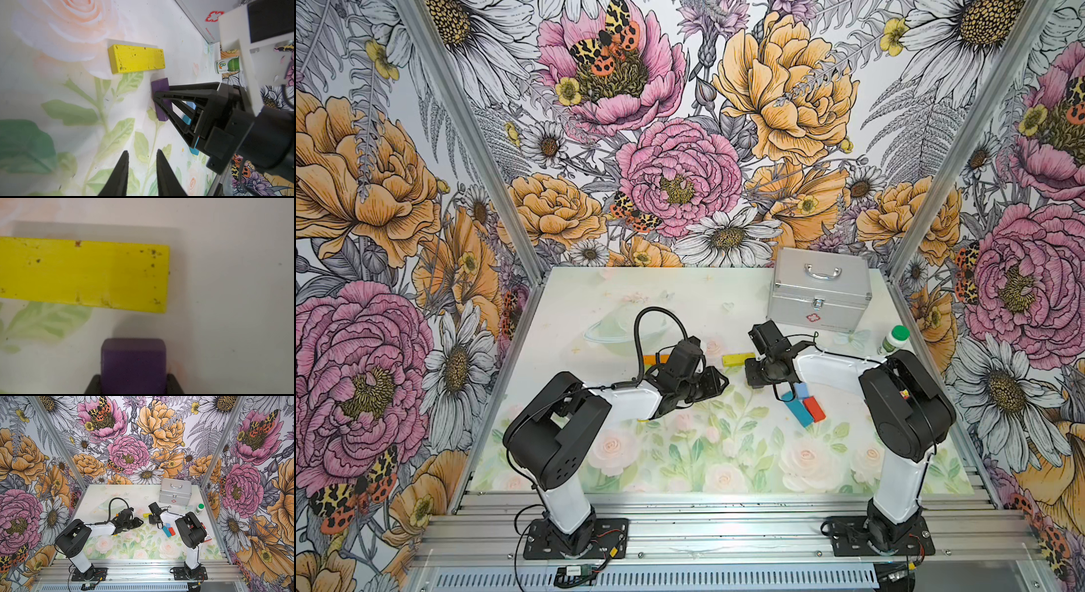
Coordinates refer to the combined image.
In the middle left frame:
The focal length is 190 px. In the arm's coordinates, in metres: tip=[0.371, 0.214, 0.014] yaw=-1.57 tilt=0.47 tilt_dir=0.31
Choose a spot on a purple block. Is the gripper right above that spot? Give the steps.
Purple block: pixel (133, 377)
Where the gripper would land: (134, 380)
Gap right in the image ~ 0.001 m
Gap up in the image ~ 0.007 m
Image right, in the arm's axes = (cos(yaw), sin(yaw)) = (cos(-1.57), sin(-1.57)) = (0.001, -1.000)
Image up, in the arm's axes = (-sin(yaw), cos(yaw)) = (1.000, 0.001)
Move = gap right * image right + gap up * image up = 0.001 * (0.001, -1.000) + 0.007 * (1.000, 0.001) = (0.007, -0.001) m
Target = tip + move = (0.371, 0.214) + (0.007, -0.001) = (0.378, 0.213) m
Length of the move = sqrt(0.007**2 + (-0.001)**2) = 0.007 m
Lined up (within 0.02 m)? 0.007 < 0.02, so yes
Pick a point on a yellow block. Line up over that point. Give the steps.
Yellow block: pixel (78, 274)
Where the gripper would land: (134, 380)
Gap right in the image ~ -0.025 m
Gap up in the image ~ 0.049 m
Image right, in the arm's axes = (cos(yaw), sin(yaw)) = (cos(-1.57), sin(-1.57)) = (0.001, -1.000)
Image up, in the arm's axes = (-sin(yaw), cos(yaw)) = (1.000, 0.001)
Move = gap right * image right + gap up * image up = -0.025 * (0.001, -1.000) + 0.049 * (1.000, 0.001) = (0.049, 0.025) m
Target = tip + move = (0.371, 0.214) + (0.049, 0.025) = (0.420, 0.239) m
Length of the move = sqrt(0.049**2 + 0.025**2) = 0.055 m
Already lined up (within 0.02 m)? 0.055 >= 0.02, so no
